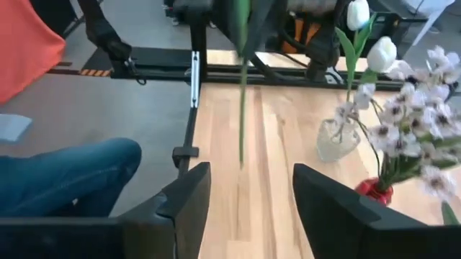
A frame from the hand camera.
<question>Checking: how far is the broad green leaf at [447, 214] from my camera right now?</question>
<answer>I'd estimate 24.5 cm.</answer>
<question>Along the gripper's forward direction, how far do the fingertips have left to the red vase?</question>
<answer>23.7 cm forward.</answer>
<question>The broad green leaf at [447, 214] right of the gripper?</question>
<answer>Yes.</answer>
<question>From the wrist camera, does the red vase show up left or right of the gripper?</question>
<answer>From what I can see, right.</answer>
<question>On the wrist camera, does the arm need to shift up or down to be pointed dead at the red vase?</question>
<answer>Shift down, then it points at the red vase.</answer>
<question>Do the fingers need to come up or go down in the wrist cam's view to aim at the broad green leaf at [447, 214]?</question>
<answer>Go down to aim at the broad green leaf at [447, 214].</answer>
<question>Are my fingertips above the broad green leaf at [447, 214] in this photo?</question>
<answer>Yes.</answer>
